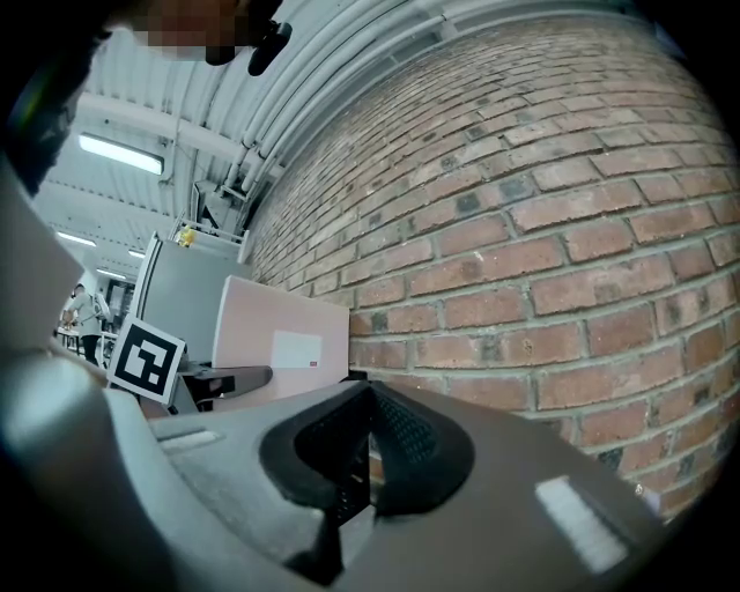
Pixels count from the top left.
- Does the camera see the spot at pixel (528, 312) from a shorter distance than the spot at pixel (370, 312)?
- yes
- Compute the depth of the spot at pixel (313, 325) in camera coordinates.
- 29.8 cm
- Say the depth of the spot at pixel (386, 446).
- 8.3 cm
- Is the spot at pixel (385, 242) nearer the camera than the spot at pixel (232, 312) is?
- no
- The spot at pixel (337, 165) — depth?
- 60.3 cm
